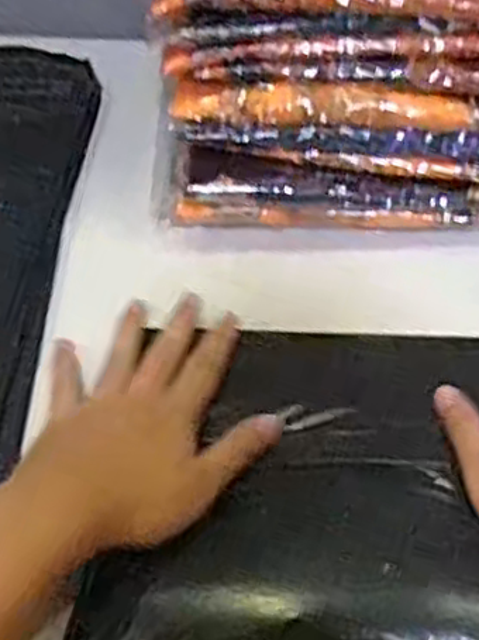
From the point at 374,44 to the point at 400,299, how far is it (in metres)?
0.179

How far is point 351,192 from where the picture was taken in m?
0.598

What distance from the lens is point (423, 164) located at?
58.4cm

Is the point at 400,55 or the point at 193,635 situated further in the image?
the point at 400,55

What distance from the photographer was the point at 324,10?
1.714 feet

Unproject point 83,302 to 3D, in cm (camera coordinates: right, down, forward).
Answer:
(-10.4, -1.1, 61.2)

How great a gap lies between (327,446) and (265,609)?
0.332 ft

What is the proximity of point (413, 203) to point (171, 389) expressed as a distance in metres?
0.220

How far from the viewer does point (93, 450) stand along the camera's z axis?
1.456 ft

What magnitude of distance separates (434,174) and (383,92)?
0.067 meters

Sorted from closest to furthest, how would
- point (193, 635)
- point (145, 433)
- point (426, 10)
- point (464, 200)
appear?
point (193, 635) < point (145, 433) < point (426, 10) < point (464, 200)

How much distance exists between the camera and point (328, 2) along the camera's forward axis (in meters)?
0.519

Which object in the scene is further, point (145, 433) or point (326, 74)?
point (326, 74)

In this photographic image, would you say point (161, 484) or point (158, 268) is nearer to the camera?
point (161, 484)

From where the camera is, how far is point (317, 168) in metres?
0.590

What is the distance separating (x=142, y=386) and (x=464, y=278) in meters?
0.251

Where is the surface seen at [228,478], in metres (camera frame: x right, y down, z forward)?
(-0.006, 0.086, 0.472)

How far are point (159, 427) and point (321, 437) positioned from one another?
90 mm

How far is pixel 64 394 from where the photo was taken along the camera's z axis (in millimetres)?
528

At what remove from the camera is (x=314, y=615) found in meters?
0.425

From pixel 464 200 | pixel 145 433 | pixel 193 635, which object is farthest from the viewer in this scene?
pixel 464 200

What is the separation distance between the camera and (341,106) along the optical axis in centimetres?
55.9

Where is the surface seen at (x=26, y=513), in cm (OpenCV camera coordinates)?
(-9.8, 9.1, 41.3)
